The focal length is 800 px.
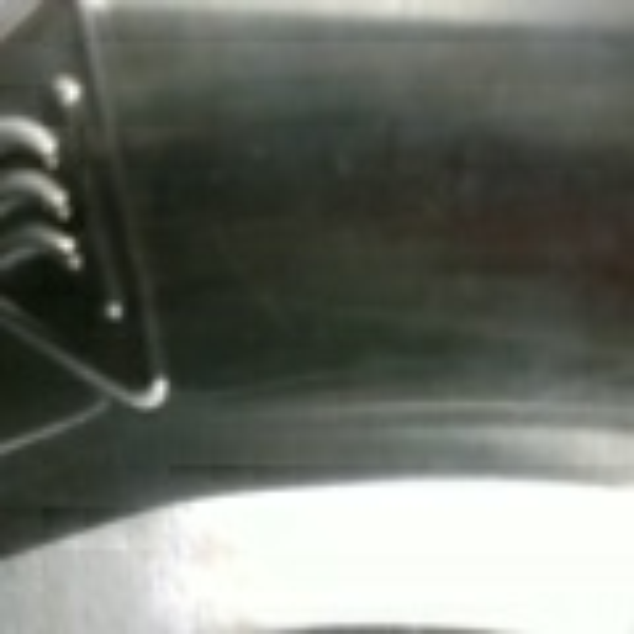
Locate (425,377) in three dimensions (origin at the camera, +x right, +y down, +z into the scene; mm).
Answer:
(6, 3, 61)

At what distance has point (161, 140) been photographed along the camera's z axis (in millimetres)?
58

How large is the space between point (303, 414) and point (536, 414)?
1.9cm

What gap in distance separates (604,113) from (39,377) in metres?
0.050

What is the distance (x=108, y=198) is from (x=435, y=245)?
25 mm

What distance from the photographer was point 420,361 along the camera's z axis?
0.197 feet

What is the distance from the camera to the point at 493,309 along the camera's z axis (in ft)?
0.185

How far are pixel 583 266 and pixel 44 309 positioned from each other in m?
0.043

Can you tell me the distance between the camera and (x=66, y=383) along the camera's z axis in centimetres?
7.0

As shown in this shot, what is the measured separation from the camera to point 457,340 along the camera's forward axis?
0.058 m

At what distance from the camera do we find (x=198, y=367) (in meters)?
0.066

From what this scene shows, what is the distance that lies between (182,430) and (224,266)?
0.055 feet

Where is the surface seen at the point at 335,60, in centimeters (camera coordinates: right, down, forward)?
(0.0, -1.9, 5.4)

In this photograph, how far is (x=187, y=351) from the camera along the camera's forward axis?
6.5 cm

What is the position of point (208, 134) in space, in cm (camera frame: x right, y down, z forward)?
(-1.0, -1.5, 5.8)

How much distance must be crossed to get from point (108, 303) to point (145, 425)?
1.2 cm

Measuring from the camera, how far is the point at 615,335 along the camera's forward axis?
0.180 feet

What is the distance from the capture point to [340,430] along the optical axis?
0.066 meters
